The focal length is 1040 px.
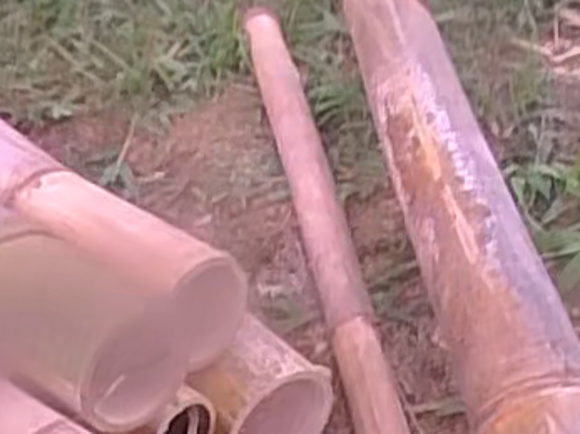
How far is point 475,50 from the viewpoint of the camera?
3.882ft

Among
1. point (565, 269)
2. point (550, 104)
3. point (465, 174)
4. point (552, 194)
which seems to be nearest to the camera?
point (465, 174)

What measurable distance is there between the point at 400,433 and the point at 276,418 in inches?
4.28

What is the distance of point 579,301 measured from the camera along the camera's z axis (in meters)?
0.84

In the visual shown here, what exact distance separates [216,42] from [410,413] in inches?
22.65

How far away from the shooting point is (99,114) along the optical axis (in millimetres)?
1135

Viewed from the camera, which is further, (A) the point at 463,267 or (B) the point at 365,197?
(B) the point at 365,197

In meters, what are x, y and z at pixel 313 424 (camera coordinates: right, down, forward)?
(0.017, 0.148, 0.736)

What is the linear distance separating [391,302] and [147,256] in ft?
0.85

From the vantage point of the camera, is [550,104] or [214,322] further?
[550,104]

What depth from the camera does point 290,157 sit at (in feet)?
3.24

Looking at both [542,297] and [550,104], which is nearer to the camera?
[542,297]

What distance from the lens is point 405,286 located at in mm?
861

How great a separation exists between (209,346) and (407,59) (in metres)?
0.39

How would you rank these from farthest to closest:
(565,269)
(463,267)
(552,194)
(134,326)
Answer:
(552,194) > (565,269) > (463,267) > (134,326)

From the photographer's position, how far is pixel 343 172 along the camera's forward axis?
3.227 ft

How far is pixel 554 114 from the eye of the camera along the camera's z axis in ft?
3.42

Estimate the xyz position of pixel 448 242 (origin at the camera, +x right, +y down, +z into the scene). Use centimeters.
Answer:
(10.8, 1.8, 70.3)

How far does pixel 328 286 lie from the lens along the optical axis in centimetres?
86.1

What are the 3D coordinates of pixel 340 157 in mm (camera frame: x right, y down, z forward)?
(51, -60, 1047)

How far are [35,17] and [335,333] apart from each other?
0.68 metres

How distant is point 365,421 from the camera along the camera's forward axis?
0.73 metres

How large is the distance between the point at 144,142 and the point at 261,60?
202 mm
